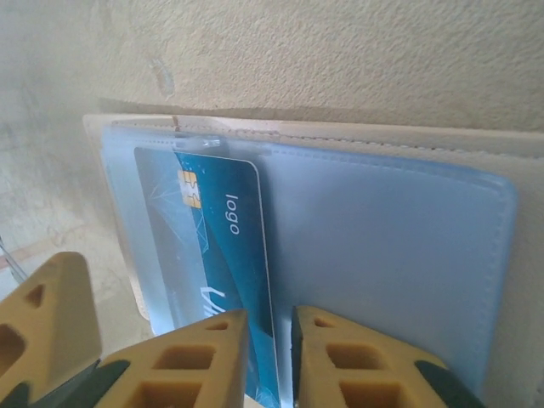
The lateral correction needed for the card holder near (x=393, y=244) is to the right.
Distance from the fingertips to the blue credit card: 1.6 inches.
